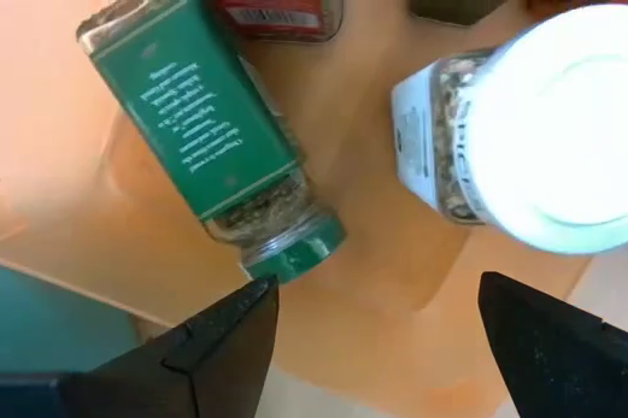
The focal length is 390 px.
Input: If I tell someone to run a cable straight from the camera to one object, which needs less cable, the white lid seen at column 582, row 121 or the green-labelled spice jar seen at column 216, row 152?
Output: The white lid.
Input: Which would a lidar pulse from the camera bounce back from sooner: the green-labelled spice jar seen at column 216, row 152 or the white lid seen at column 582, row 121?
Output: The white lid.
Input: Picture this frame reflected across its vertical center line. On which side of the white lid seen at column 582, row 121, right or left, does the green-labelled spice jar seen at column 216, row 152 land?
Output: Right.
Input: Does the green-labelled spice jar seen at column 216, row 152 lie within pixel columns width / 2 to width?
Output: No.
